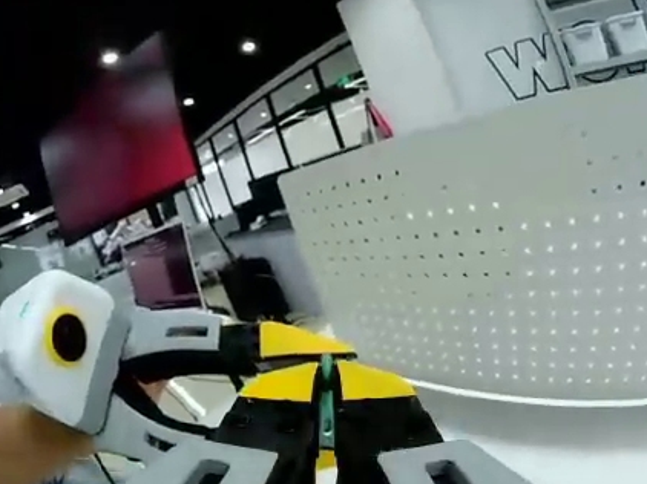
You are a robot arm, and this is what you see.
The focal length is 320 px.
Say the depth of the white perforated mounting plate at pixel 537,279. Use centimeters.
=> 28.0 cm
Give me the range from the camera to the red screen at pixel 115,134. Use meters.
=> 0.608 m
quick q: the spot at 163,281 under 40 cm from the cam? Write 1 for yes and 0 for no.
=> 0
